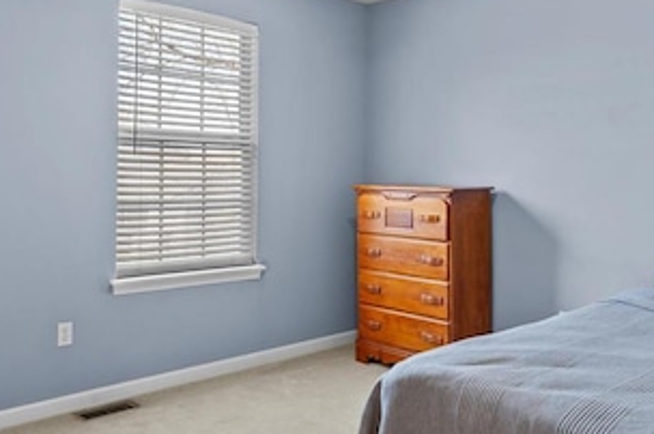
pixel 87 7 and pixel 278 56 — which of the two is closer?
pixel 87 7

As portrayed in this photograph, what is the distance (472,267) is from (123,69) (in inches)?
94.7

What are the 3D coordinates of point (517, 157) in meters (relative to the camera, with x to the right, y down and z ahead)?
(1.22, -0.38, 4.36)

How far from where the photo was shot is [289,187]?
183 inches

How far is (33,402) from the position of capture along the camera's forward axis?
138 inches

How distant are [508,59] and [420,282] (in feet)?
5.08

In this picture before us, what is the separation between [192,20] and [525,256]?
2.53 metres

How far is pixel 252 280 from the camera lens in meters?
4.46

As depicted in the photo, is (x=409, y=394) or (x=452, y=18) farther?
(x=452, y=18)

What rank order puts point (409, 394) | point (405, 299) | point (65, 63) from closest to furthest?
1. point (409, 394)
2. point (65, 63)
3. point (405, 299)

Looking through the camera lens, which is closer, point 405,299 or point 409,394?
point 409,394

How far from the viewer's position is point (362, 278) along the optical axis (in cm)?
466

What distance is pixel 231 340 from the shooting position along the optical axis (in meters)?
4.36

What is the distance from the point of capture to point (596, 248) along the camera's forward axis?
401 cm

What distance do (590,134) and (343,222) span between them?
1839mm

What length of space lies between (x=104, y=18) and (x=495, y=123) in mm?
2482

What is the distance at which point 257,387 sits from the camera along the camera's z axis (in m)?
4.00

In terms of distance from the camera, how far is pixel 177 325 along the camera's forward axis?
4087 mm

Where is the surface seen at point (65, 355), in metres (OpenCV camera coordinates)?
(-1.37, 0.72, 3.63)

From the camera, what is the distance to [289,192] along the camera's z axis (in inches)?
184

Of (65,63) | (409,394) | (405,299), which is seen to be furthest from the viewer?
(405,299)

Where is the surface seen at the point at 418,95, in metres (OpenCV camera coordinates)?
(0.66, -0.87, 4.87)

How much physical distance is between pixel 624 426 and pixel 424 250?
2.63 meters
